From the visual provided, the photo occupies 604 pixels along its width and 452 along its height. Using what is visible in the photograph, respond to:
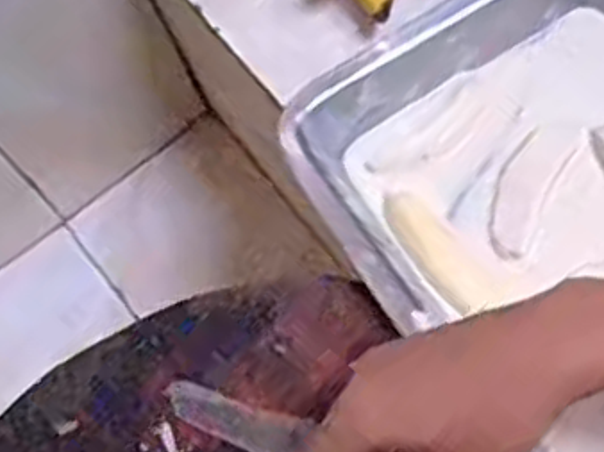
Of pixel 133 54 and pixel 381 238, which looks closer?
pixel 381 238

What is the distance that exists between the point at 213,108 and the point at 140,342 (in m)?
0.393

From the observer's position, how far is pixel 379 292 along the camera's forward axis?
0.526m

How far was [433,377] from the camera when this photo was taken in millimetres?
392

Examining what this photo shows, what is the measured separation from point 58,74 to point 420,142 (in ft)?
1.233

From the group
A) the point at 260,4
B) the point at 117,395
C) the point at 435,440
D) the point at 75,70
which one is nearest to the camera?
the point at 435,440

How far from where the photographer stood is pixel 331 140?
57.8 centimetres

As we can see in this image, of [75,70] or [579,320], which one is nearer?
[579,320]

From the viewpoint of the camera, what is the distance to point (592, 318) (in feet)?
1.249

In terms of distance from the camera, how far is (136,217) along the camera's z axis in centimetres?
92.6

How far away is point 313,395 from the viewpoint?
0.526 metres

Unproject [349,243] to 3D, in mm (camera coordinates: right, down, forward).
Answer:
(25, 9, 538)

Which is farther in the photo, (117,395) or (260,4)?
(260,4)

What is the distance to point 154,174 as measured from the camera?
0.924 m

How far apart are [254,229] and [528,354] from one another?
0.576m

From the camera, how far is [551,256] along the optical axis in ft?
1.795

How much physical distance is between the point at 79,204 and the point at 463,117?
421mm

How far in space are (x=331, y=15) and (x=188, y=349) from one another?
0.232m

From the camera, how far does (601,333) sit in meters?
0.376

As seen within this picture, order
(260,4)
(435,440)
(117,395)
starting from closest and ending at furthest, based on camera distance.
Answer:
(435,440) < (117,395) < (260,4)

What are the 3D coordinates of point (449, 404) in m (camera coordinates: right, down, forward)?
(0.054, 0.065, 0.383)

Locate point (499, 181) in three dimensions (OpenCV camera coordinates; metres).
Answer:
(0.110, -0.025, 0.571)

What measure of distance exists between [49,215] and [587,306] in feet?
2.008
